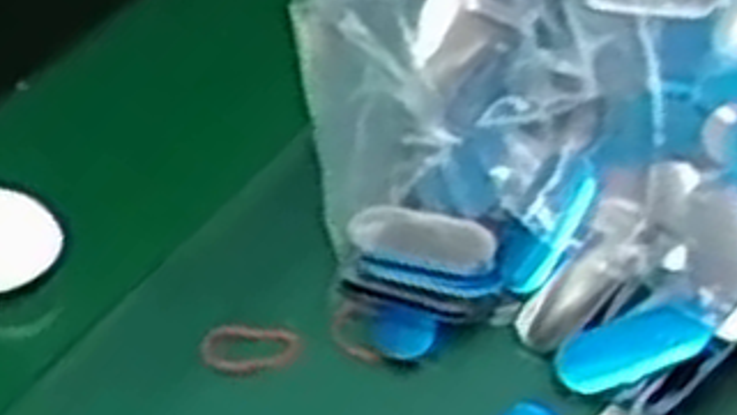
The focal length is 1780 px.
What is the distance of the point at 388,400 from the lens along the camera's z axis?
663 mm

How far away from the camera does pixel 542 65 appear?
665mm

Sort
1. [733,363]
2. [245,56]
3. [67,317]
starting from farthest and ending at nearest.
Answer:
[245,56] → [67,317] → [733,363]

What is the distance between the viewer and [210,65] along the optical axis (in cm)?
78.8

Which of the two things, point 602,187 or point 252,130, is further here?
point 252,130

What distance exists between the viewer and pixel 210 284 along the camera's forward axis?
67.3 cm

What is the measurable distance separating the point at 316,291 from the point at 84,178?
6.67 inches

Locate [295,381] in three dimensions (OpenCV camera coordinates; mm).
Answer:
(-27, 65, 666)

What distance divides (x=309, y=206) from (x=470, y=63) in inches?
3.70

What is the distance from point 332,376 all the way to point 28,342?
127mm

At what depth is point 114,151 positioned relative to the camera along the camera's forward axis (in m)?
0.80

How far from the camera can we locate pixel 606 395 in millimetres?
657

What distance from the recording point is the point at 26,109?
0.80 m

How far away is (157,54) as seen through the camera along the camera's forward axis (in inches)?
31.12

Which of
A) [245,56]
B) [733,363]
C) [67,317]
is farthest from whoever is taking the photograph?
[245,56]

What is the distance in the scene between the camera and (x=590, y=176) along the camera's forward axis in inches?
26.92

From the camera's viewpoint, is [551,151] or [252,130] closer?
[551,151]

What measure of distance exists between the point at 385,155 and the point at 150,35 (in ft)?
0.55

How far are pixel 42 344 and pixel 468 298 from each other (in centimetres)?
17.1

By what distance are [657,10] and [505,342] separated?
13.6 cm

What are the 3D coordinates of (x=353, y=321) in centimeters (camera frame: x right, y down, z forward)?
(-0.6, 4.4, 67.9)

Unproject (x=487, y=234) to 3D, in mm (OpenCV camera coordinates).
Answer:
(46, 10, 687)
